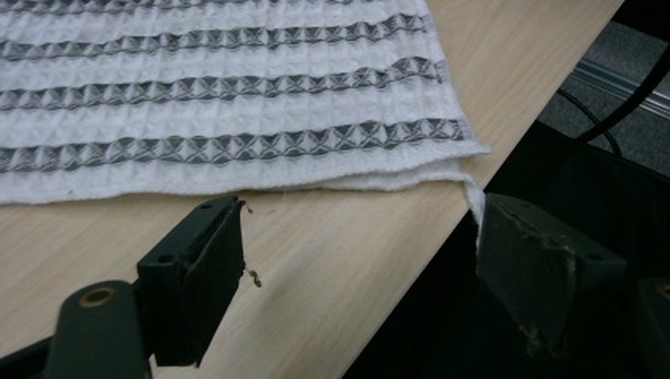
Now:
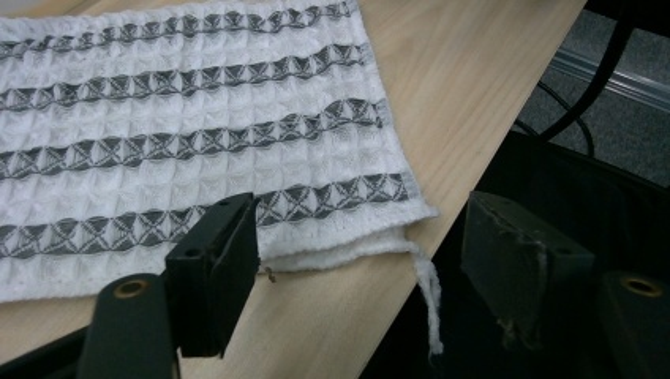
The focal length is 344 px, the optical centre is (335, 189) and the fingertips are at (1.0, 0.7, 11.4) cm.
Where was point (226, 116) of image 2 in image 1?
[306, 66]
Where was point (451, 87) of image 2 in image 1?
[500, 58]
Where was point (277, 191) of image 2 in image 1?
[352, 125]
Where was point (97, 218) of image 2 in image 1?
[199, 137]
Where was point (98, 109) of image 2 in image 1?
[197, 55]
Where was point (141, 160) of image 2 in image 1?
[235, 95]
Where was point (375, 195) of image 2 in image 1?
[435, 133]
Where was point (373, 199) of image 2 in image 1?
[434, 136]
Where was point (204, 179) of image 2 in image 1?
[289, 112]
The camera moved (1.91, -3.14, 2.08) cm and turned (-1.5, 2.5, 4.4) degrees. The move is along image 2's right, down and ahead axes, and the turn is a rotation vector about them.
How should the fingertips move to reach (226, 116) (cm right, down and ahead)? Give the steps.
Same point in image 1: (306, 66)
Lens distortion: small
Without the rotation = (306, 66) rotated by (1.5, -2.5, -4.4) degrees = (281, 58)
Disparity in y = 58 - 116 = -58 px
Pixels from centre = 58 - 189 = -131 px
Depth = (focal length * move down - pixels from centre * move ahead) / disparity = (344 * (-3.14) - (-131) * 2.08) / (-58) = (-1080.16 - (-272.48)) / (-58) = -807.68 / (-58) = 13.9 cm
Right of the camera = (x - centre x) * depth / focal length = (226 - 335) * 13.9 / 344 = -4.4 cm
Down from the camera = (y - centre y) * depth / focal length = (116 - 189) * 13.9 / 344 = -2.9 cm
From the fingertips = (right, down, depth) - fingertips = (-4.4, -2.9, 13.9) - (1.0, 0.7, 11.4) = (-5.4, -3.6, 2.5) cm
If I closed now, would that point be between the fingertips? no
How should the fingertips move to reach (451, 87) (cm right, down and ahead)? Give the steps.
Same point in image 1: (500, 58)
Lens distortion: small
Without the rotation = (500, 58) rotated by (1.5, -2.5, -4.4) degrees = (473, 39)
Disparity in y = 39 - 87 = -48 px
Pixels from centre = 39 - 189 = -150 px
Depth = (focal length * move down - pixels from centre * move ahead) / disparity = (344 * (-3.14) - (-150) * 2.08) / (-48) = (-1080.16 - (-312)) / (-48) = -768.16 / (-48) = 16.0 cm
Right of the camera = (x - centre x) * depth / focal length = (451 - 335) * 16.0 / 344 = 5.4 cm
Down from the camera = (y - centre y) * depth / focal length = (87 - 189) * 16.0 / 344 = -4.7 cm
From the fingertips = (right, down, depth) - fingertips = (5.4, -4.7, 16.0) - (1.0, 0.7, 11.4) = (4.4, -5.4, 4.6) cm
If I closed now, would that point be between the fingertips? no
